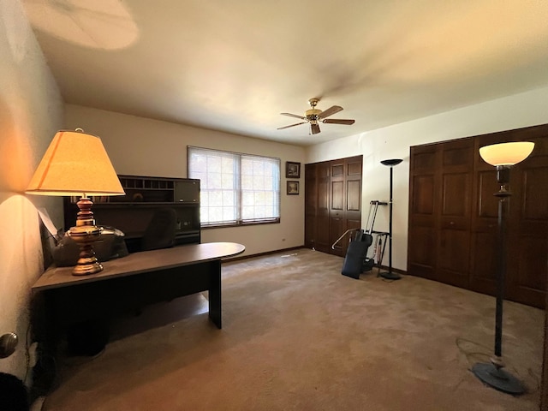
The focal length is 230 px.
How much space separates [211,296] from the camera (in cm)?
246

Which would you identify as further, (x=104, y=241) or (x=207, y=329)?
(x=207, y=329)

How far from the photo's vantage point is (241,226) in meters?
4.90

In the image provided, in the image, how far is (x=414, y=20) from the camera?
5.52 feet

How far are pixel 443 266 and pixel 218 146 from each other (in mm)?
4314

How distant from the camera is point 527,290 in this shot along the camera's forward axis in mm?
2834

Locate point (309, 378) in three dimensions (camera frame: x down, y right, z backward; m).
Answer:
(1.27, 0.26, -1.72)

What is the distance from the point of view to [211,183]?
4496 millimetres

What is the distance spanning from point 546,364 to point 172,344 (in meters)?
2.58

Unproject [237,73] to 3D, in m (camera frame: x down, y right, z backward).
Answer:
(-1.37, -0.38, -2.42)

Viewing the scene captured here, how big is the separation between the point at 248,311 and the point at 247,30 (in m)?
2.73

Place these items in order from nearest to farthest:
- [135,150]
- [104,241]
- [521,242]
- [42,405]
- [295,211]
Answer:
[42,405], [104,241], [521,242], [135,150], [295,211]

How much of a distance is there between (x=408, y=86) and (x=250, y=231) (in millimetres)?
3685

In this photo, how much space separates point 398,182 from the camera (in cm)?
407

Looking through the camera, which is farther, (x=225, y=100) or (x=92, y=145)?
(x=225, y=100)

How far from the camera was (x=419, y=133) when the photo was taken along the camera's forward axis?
12.5ft

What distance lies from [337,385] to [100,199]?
3.34 metres

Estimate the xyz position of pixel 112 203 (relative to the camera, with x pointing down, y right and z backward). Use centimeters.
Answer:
(-3, -213, -308)

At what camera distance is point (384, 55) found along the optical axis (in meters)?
2.10

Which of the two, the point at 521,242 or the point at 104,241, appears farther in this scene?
the point at 521,242

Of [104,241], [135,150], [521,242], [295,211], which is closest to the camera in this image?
[104,241]

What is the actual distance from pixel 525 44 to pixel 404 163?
2140 mm

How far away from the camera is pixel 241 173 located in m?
4.88
